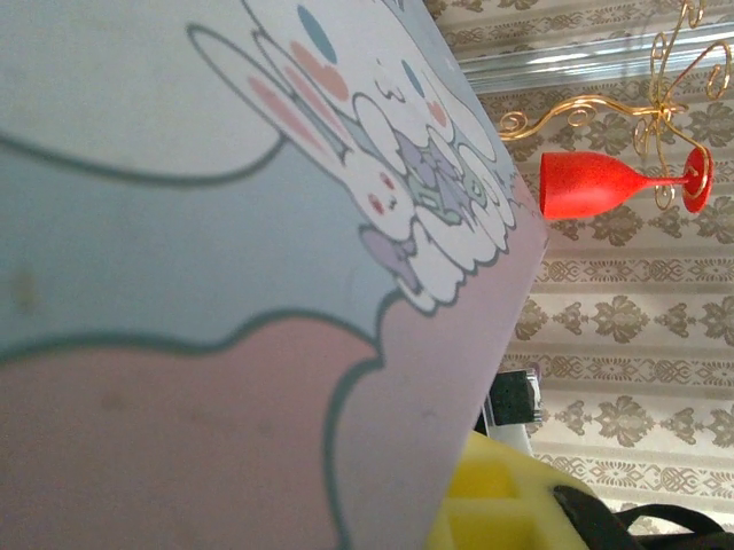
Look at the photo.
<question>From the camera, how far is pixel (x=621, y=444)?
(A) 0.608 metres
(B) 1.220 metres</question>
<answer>A</answer>
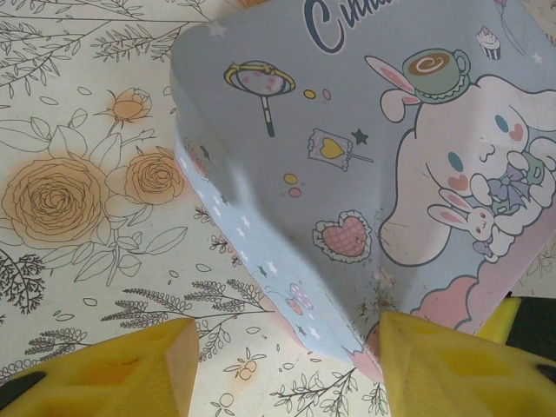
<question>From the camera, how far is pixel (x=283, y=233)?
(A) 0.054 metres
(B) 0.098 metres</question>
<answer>B</answer>
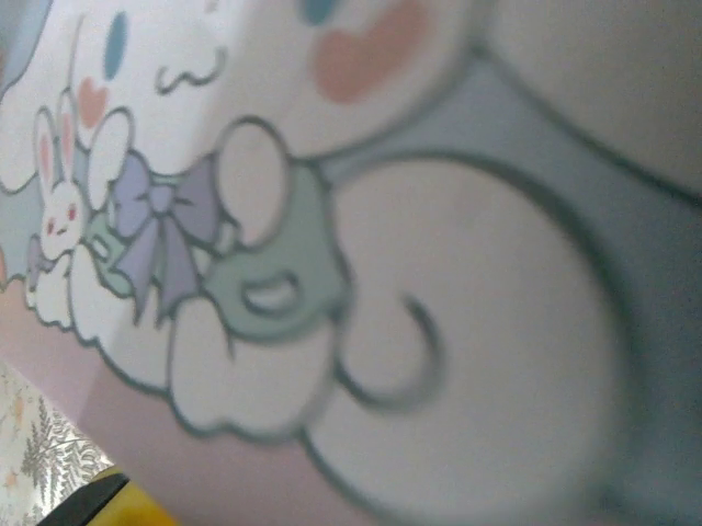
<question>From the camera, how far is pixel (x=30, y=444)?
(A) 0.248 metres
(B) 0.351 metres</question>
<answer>A</answer>
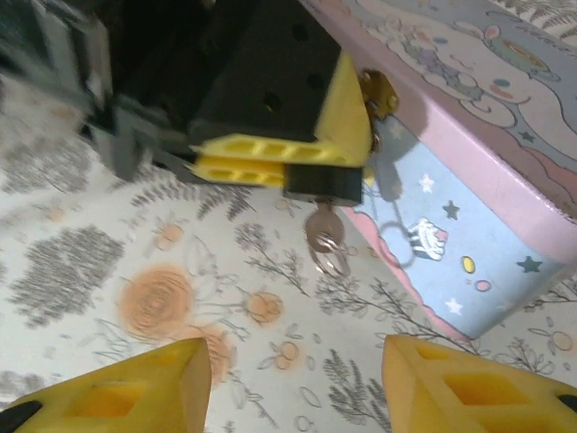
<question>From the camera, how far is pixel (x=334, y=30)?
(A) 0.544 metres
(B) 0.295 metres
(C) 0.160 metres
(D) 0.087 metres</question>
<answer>C</answer>
